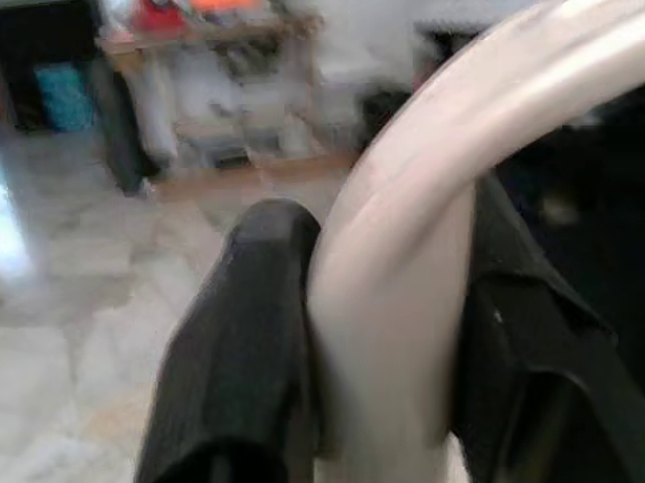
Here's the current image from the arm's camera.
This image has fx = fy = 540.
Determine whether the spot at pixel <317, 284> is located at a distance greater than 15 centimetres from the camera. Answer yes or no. No.
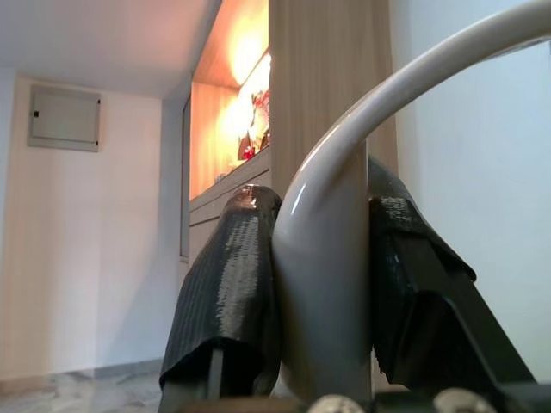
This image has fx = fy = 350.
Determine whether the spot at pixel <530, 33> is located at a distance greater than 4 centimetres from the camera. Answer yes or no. Yes.
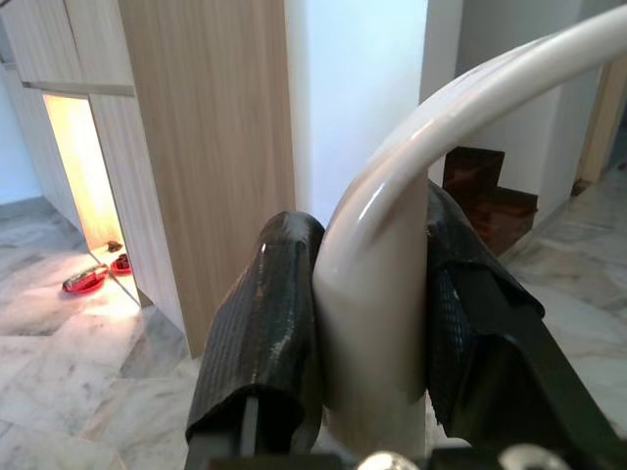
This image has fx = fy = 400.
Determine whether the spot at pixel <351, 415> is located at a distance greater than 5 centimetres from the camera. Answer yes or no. Yes.
